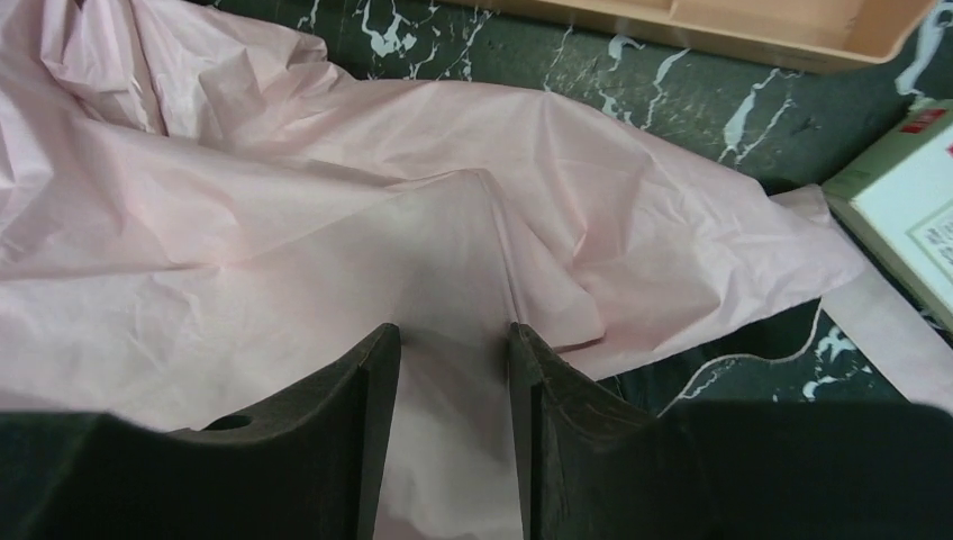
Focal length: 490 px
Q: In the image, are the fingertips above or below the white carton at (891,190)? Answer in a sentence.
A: The fingertips appear below the white carton at (891,190) in the image.
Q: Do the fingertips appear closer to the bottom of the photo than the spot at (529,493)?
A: No.
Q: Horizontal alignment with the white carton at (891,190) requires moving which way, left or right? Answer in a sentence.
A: In this image, the white carton at (891,190) sits on the gripper's right.
